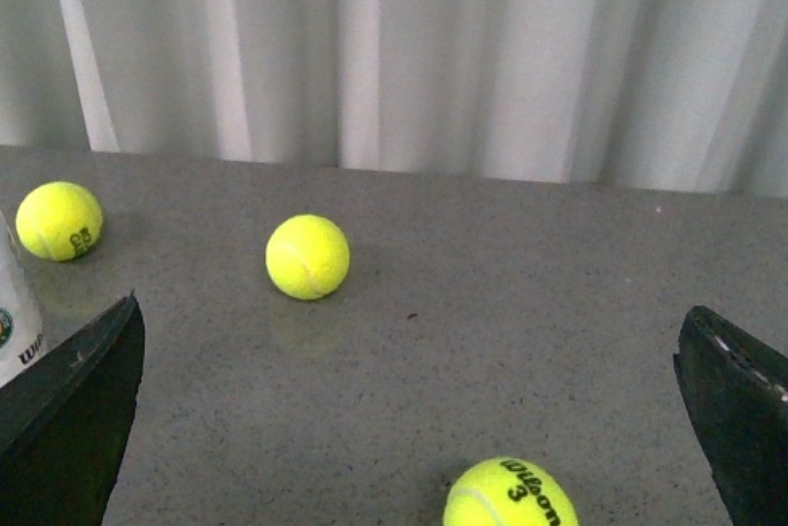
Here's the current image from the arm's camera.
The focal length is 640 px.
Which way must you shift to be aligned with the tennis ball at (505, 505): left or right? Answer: Right
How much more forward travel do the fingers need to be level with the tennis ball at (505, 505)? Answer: 0.109 metres
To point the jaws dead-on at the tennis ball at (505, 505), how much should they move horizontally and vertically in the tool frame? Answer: Right 0.067 metres, down 0.219 metres
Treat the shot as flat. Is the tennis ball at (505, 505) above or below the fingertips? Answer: Below
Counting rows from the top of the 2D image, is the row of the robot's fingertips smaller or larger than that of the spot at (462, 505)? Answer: Smaller
